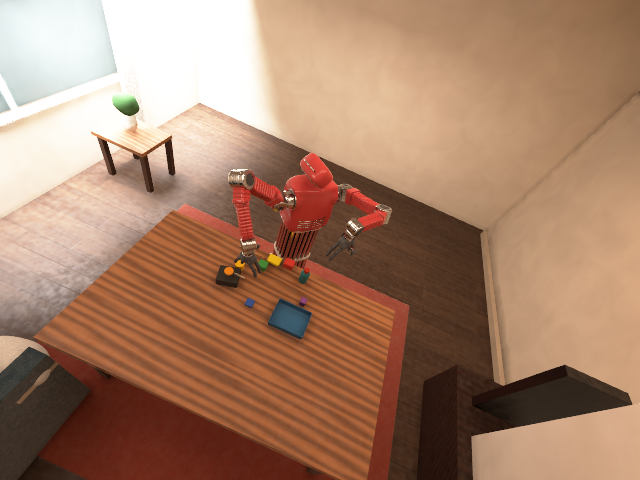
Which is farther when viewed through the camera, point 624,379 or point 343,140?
point 343,140

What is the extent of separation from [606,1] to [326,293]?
3.406m

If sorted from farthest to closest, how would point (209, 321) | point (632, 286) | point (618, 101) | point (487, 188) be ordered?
point (487, 188) → point (618, 101) → point (632, 286) → point (209, 321)

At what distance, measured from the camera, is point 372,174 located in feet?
14.018

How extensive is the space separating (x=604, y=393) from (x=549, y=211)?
2380mm

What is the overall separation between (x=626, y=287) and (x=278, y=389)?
2561mm

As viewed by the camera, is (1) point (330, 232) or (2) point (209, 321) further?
(1) point (330, 232)

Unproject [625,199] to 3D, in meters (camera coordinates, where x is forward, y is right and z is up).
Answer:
(2.434, 2.548, 0.338)

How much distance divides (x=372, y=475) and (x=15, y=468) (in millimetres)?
2076

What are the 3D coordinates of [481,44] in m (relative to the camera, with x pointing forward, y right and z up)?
(2.912, 1.612, 1.951)

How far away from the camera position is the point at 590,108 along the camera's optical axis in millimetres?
2980

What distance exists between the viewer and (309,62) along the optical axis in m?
3.522

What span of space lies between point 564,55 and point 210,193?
12.474 feet

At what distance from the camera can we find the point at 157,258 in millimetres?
1779

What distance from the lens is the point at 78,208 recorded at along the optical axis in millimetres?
2717

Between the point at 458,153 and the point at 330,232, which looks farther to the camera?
the point at 458,153

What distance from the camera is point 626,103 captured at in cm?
286.4

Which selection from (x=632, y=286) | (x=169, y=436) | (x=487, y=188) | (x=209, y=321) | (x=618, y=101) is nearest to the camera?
(x=209, y=321)

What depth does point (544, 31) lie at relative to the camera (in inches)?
106.67

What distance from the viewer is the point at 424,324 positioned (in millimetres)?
2969

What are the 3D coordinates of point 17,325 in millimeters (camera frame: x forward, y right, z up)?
(2024, -2098, -593)

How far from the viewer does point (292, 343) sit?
5.508 ft

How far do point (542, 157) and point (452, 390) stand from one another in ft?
9.615
